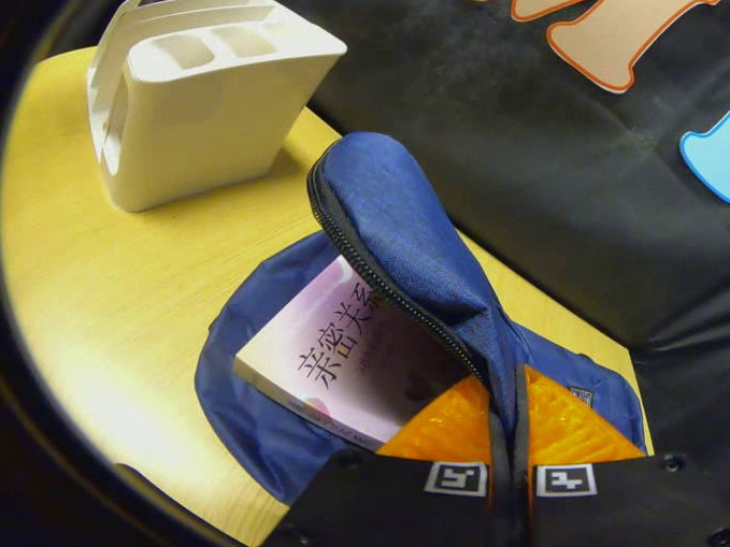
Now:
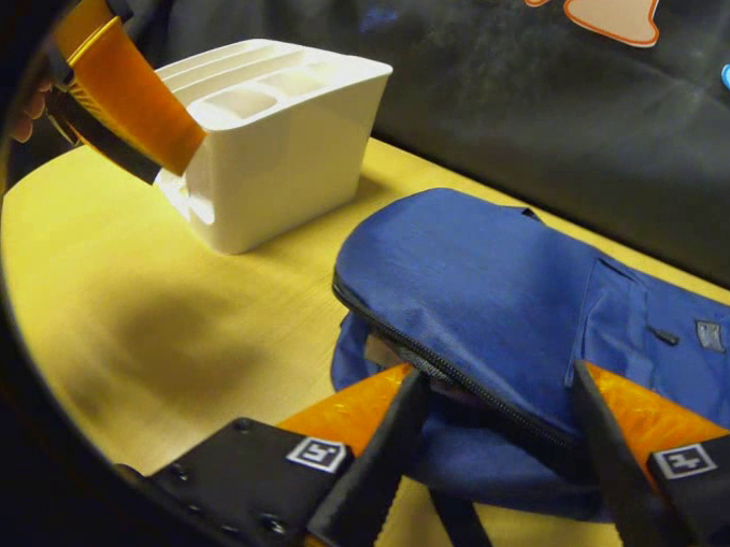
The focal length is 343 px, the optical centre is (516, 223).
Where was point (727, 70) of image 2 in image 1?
[687, 137]
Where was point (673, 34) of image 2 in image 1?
[647, 87]
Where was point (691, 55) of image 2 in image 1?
[657, 112]
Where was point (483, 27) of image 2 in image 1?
[458, 28]
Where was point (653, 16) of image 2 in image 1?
[634, 63]
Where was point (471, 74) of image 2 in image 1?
[428, 74]
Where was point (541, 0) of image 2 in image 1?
[527, 16]
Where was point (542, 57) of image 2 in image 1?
[505, 75]
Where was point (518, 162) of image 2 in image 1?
[443, 176]
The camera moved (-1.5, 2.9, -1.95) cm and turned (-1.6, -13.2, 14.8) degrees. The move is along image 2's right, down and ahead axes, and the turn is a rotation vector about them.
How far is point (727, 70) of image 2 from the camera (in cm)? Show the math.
Same point in image 1: (687, 137)
Lens distortion: too large to triangulate
Depth ≈ 39.3 cm
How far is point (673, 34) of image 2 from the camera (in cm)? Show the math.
Same point in image 1: (647, 87)
Lens distortion: too large to triangulate
Depth ≈ 38.6 cm
